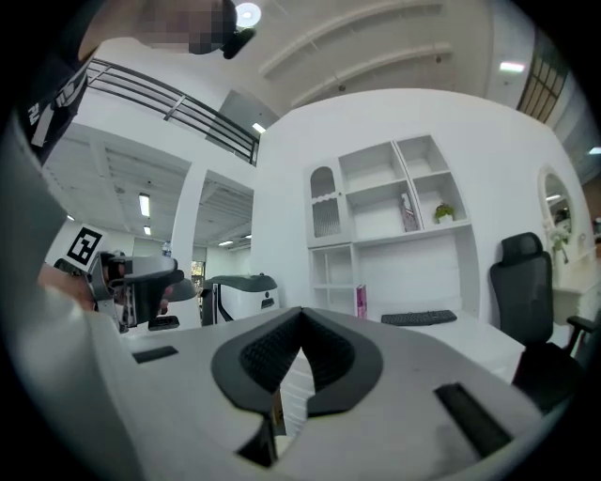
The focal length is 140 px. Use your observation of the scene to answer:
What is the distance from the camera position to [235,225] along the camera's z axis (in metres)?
4.525

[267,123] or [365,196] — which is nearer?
[365,196]

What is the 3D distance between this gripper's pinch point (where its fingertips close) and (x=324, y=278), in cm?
102.6

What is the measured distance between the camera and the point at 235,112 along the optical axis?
377.1 centimetres

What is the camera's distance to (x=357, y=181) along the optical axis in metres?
1.129

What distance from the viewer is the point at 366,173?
1.090 metres

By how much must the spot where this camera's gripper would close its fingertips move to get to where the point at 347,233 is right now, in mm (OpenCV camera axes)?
(294, -69, 723)

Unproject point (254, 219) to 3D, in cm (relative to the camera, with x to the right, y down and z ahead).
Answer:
(-66.8, -24.6, 200.9)

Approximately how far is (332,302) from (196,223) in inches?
186.81

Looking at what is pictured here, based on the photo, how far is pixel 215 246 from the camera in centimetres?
629.2

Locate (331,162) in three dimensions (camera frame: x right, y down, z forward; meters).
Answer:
(0.229, -0.548, 0.978)

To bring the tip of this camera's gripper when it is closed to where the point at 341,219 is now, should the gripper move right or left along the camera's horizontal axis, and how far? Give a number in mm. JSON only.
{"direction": "right", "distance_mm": 264}

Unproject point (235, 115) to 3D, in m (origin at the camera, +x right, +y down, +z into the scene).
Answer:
(-2.340, -4.347, 3.878)

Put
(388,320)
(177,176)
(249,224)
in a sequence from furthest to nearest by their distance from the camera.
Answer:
(249,224)
(177,176)
(388,320)

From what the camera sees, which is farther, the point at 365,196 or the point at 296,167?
the point at 296,167

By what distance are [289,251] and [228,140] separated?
2.483m

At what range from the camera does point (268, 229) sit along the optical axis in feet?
5.827

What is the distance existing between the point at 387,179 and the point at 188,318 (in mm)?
1665

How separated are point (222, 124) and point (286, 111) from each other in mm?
2799

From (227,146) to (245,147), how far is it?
388mm

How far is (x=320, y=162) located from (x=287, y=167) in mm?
873

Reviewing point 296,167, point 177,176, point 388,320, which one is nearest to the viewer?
point 388,320

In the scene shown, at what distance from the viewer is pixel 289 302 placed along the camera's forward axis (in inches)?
54.79

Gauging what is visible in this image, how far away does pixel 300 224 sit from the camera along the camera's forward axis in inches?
57.85

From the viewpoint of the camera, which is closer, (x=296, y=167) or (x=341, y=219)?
(x=341, y=219)

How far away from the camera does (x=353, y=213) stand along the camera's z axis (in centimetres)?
104.9

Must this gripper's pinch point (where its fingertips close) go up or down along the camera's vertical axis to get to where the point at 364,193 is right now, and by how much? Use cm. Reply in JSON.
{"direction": "up", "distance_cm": 33.8}
